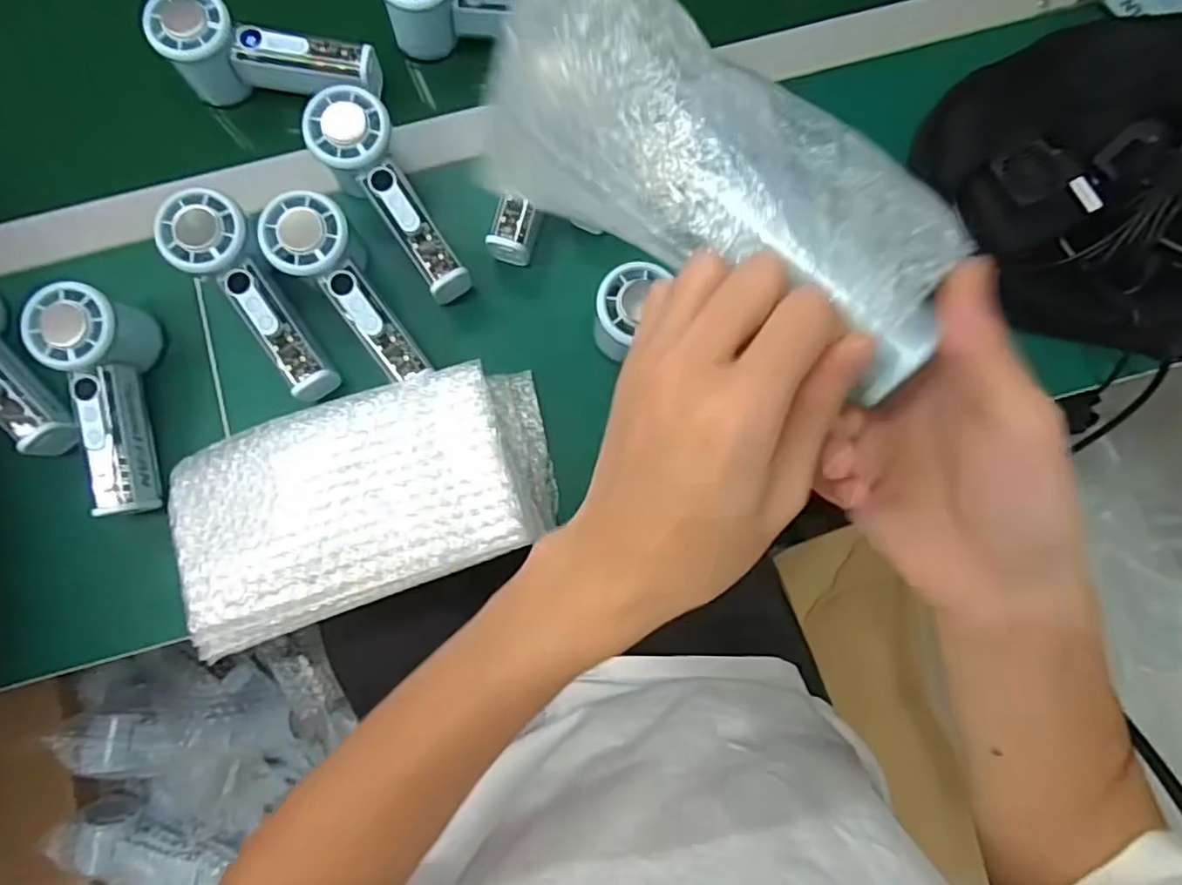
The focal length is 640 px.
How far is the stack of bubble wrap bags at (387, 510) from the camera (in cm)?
43.0
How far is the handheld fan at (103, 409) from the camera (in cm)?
44.1
